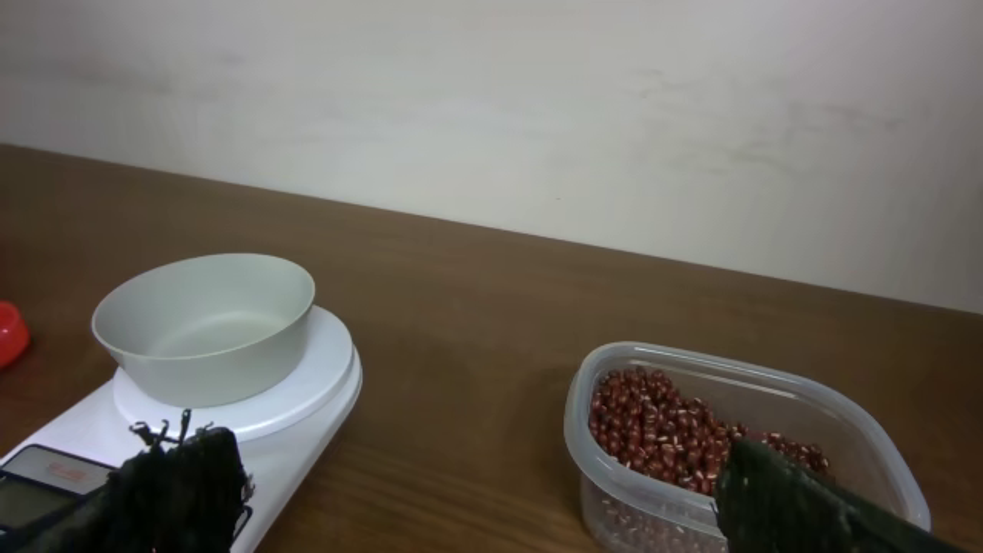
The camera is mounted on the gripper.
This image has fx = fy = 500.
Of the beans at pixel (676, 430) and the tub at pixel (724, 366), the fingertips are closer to the beans.
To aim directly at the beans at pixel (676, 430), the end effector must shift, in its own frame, down.
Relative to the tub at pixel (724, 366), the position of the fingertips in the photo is lower.
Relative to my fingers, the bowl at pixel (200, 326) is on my left.
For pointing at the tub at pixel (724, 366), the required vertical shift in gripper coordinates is down.
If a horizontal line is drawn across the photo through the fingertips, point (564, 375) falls above it.
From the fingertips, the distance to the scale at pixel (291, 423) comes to 234 millimeters.
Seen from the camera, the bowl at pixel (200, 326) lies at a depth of 348 millimeters.
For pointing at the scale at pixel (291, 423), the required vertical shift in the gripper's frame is down.
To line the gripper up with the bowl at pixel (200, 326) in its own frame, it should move 203 millimeters left and 106 millimeters down.
